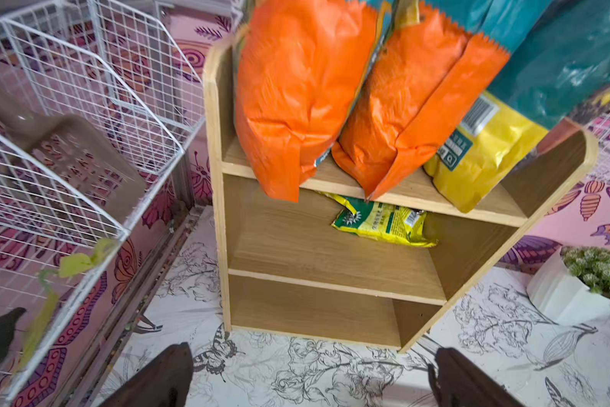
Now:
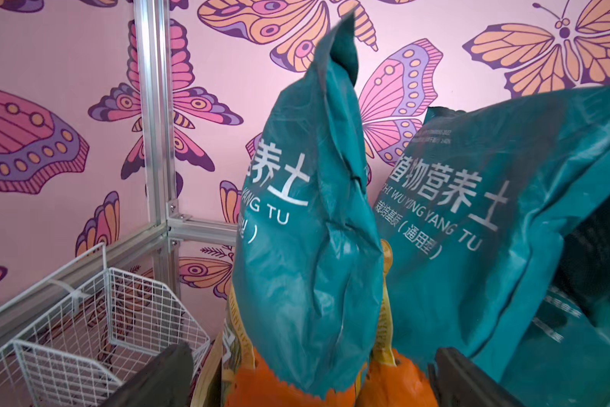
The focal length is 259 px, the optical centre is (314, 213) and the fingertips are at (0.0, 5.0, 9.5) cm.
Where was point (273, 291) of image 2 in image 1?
out of view
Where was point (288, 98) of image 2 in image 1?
out of view
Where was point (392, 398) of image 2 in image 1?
[409, 59]
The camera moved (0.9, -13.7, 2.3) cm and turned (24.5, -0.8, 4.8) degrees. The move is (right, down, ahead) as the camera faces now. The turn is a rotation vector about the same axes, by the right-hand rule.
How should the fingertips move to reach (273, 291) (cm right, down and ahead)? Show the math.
In image 1: out of view, so can't triangulate
Depth ≈ 15.9 cm
Right of the camera ≈ -2.5 cm
Down from the camera ≈ 4.5 cm
Offset = (right, down, depth) - fingertips = (-2.5, 4.5, 15.9) - (0.0, 5.0, 9.5) = (-2.5, -0.5, 6.4) cm
Would closing now pinch that exact spot? no
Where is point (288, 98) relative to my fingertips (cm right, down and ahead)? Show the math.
In image 1: out of view, so can't triangulate
Depth ≈ 14.9 cm
Right of the camera ≈ -1.4 cm
Down from the camera ≈ -6.2 cm
Offset = (right, down, depth) - fingertips = (-1.4, -6.2, 14.9) - (0.0, 5.0, 9.5) = (-1.4, -11.2, 5.4) cm
Would closing now pinch that exact spot? no
